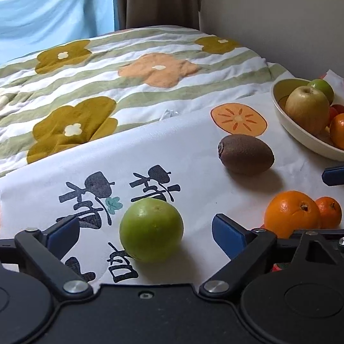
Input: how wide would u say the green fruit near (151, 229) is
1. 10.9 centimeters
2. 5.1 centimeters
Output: 2
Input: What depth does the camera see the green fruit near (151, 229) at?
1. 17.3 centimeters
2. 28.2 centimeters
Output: 1
